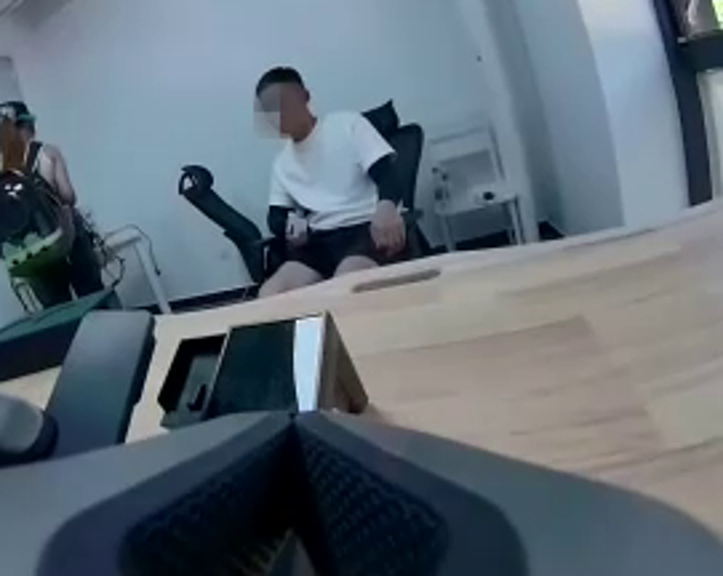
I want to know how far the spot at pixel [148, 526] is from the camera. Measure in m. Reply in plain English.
Its depth is about 0.06 metres.
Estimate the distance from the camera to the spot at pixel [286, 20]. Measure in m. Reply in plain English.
Around 2.02 metres.
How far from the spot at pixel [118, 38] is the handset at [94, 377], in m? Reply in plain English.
They're about 3.02 metres apart.
